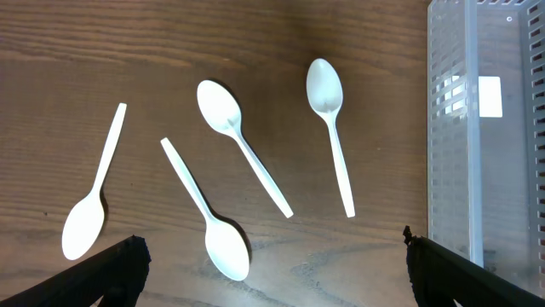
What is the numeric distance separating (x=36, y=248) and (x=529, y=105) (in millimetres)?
553

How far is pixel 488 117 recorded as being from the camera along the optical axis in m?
0.297

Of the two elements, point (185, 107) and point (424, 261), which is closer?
point (424, 261)

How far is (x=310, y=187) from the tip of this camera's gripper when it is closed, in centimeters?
20.4

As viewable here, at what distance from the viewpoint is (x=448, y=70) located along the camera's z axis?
25.8cm

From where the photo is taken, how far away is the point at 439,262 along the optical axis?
0.253 ft

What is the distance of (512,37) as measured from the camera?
0.305 m

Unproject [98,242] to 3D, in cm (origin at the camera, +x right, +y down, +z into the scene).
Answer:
(-19.0, 9.5, 29.5)

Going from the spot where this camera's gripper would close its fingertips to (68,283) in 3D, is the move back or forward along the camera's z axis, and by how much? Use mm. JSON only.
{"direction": "back", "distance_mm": 33}

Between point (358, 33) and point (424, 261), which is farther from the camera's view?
point (358, 33)

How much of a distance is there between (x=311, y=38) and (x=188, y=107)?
158 millimetres

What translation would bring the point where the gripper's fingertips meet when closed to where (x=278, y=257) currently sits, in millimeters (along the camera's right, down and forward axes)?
(4, 75, 194)

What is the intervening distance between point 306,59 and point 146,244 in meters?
0.266

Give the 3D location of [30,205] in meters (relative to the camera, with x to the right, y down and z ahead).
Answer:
(-0.269, 0.056, 0.300)

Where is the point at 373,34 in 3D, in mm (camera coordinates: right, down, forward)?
(111, -135, 311)

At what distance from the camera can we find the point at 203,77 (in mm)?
310

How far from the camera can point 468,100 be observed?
217 millimetres

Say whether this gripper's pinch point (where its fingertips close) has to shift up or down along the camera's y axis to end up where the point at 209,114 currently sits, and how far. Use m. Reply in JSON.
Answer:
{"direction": "up", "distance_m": 0.076}

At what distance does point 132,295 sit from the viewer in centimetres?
8.7

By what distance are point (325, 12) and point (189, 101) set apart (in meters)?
0.185

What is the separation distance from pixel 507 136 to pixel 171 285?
0.392m

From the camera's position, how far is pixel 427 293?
83 millimetres

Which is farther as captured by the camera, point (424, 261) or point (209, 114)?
point (209, 114)

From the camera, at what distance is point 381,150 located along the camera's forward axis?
0.298 meters

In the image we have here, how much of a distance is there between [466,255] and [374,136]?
0.137 metres
